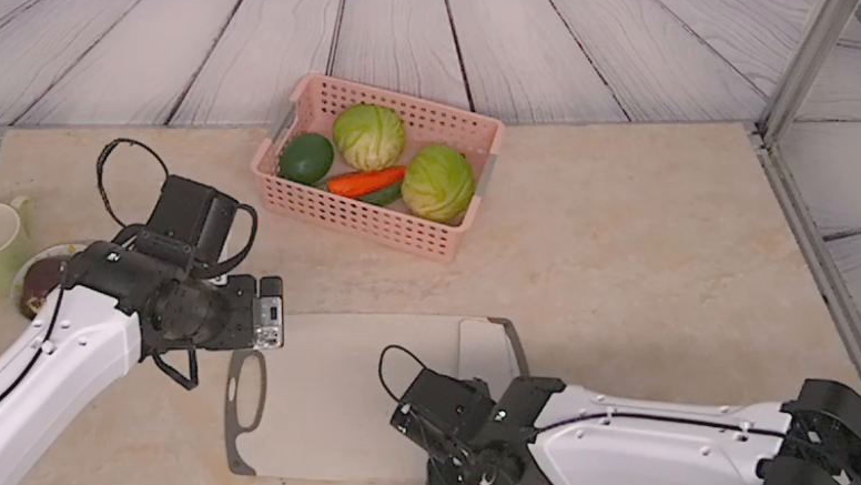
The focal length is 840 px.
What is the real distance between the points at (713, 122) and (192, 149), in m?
0.780
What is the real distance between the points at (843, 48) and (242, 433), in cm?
92.3
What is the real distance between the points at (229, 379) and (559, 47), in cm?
63.3
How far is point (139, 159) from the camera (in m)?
0.679
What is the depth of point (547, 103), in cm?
124.5
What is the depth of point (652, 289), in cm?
105.8
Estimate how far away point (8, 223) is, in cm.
99.7
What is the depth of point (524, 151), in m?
1.224
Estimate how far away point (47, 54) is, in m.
1.174
